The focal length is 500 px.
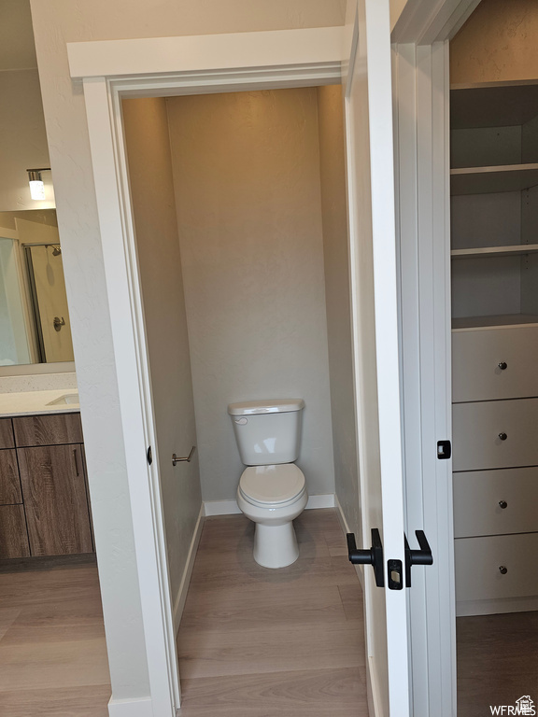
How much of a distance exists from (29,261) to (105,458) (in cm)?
179

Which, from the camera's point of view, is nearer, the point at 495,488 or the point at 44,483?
the point at 495,488

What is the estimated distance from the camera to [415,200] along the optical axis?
1.30 meters

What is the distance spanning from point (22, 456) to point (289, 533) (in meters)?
1.41

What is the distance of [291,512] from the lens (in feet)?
7.94

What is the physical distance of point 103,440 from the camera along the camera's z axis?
62.8 inches

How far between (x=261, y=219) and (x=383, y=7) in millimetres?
2241

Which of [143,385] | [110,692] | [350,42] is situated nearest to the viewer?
[350,42]

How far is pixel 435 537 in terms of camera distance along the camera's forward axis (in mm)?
1418

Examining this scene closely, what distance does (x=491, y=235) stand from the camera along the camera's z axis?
2.18 meters

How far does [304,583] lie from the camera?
2402 mm

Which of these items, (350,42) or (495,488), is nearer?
(350,42)

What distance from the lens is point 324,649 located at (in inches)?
77.5

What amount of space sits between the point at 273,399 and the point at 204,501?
81cm

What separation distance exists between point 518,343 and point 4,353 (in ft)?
8.93

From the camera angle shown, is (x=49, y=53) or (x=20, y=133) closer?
(x=49, y=53)

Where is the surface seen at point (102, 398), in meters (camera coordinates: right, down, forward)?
(-0.53, 0.13, 1.58)

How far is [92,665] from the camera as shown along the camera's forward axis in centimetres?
199

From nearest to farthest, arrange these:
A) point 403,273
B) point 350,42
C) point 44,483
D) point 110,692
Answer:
1. point 350,42
2. point 403,273
3. point 110,692
4. point 44,483

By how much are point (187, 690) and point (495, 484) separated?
1392mm

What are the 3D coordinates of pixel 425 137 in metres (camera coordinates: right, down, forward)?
(0.40, -0.56, 1.28)

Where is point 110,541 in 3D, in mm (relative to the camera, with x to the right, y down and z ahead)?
(-518, 598, 1643)

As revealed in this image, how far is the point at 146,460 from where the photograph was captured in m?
1.55
